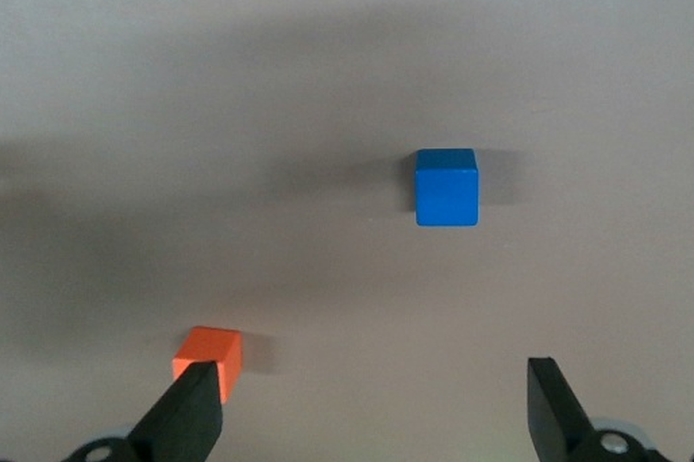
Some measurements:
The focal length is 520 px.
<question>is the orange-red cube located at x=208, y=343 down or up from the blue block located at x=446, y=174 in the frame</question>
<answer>down</answer>
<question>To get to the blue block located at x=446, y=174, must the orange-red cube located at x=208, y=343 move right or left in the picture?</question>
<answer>right</answer>
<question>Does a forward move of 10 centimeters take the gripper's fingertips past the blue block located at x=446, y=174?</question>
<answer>no</answer>
